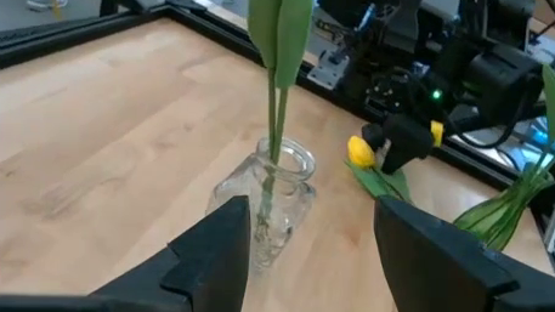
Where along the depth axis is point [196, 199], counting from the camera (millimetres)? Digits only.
402
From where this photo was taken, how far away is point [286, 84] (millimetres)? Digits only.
229
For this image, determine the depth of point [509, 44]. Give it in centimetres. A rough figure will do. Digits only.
44
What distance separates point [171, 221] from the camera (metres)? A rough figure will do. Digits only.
0.37
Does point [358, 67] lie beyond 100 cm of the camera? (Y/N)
N
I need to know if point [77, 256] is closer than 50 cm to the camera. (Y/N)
Y
